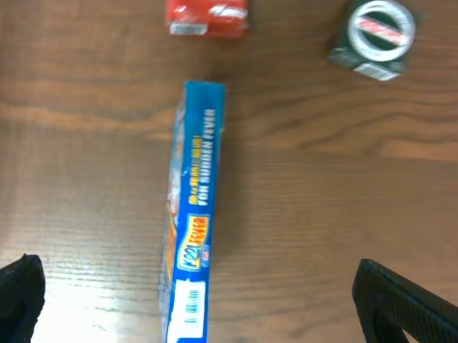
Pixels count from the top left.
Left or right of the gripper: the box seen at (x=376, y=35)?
Right

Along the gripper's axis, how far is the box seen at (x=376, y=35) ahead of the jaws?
23.6 centimetres

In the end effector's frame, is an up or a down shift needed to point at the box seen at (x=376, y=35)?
Up

